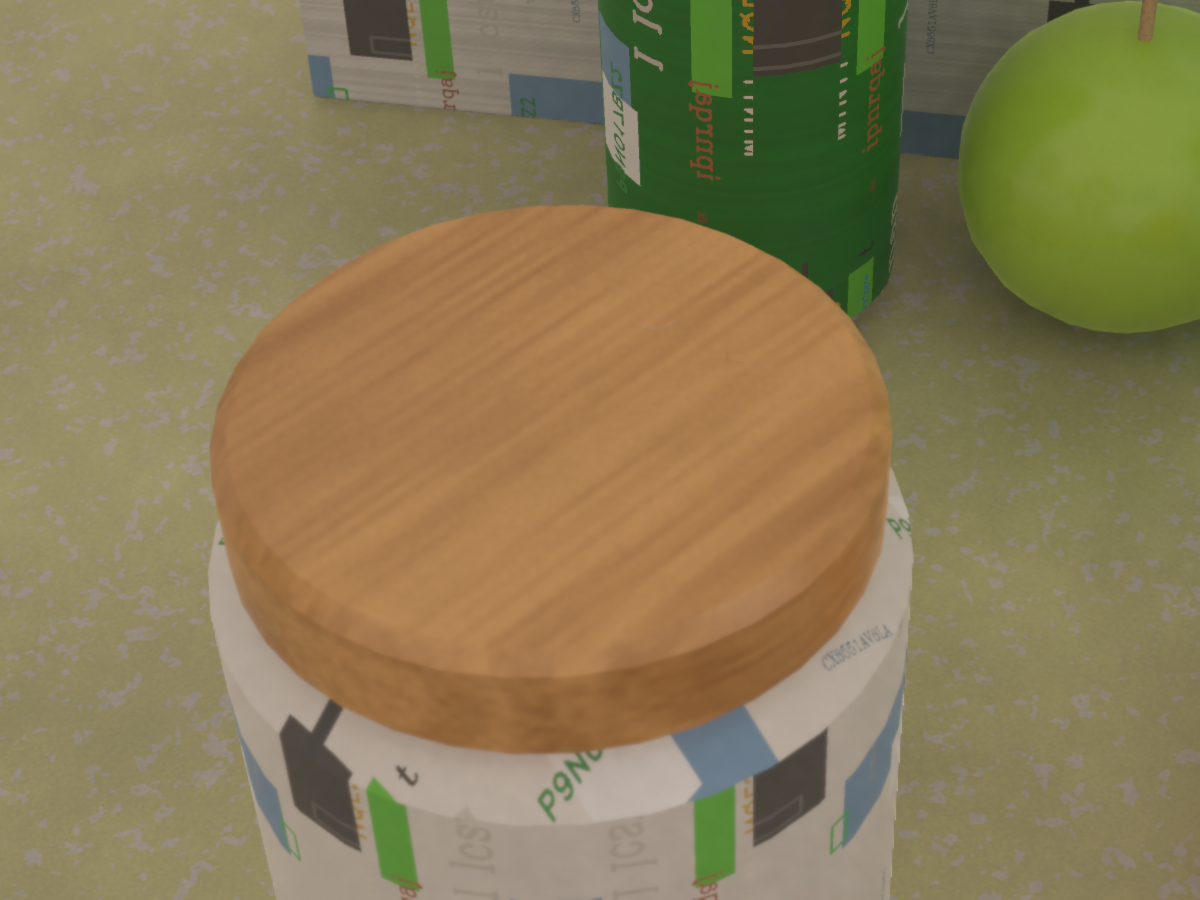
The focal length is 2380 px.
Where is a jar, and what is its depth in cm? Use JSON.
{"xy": [564, 572], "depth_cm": 22.3}
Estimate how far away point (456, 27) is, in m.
0.477
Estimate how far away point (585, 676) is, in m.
0.216
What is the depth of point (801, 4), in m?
0.380
